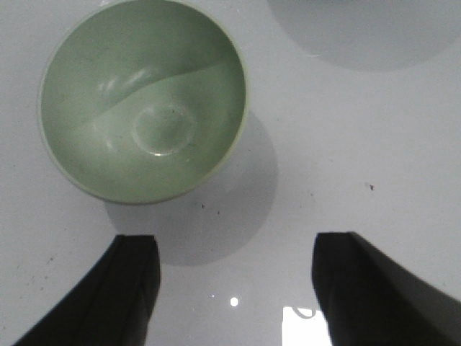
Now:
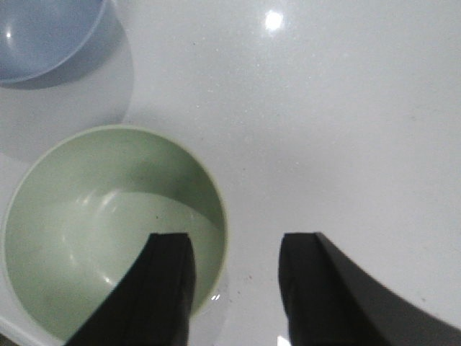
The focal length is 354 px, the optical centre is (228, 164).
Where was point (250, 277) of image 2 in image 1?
[49, 259]
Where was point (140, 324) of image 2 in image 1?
on the gripper
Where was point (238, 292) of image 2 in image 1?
[43, 276]
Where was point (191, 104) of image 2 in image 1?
out of view
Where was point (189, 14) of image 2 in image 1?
out of view
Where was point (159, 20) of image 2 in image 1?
out of view
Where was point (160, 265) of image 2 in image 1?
on the gripper
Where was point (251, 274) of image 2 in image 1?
[49, 255]
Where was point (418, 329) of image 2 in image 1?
on the gripper
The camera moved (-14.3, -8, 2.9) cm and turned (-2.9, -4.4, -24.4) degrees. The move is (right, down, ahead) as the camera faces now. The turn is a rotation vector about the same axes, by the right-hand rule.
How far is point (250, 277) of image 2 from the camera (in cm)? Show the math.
In image 1: (49, 259)
Lens distortion: small
Without the rotation = (49, 259) rotated by (2.9, 4.4, 24.4) degrees = (64, 165)
Parallax in x = 64 - 250 = -186 px
Pixels from centre = 64 - 228 = -164 px
Depth = (focal length · move right - pixels from centre · move ahead) / parallax = (354 · (-14.3) - (-164) · 2.9) / (-186) = (-5062.2 - (-475.6)) / (-186) = -4586.6 / (-186) = 24.7 cm
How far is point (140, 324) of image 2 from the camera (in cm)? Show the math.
In image 1: it moves with the camera, so can't triangulate
Depth by eye ≈ 7.5 cm
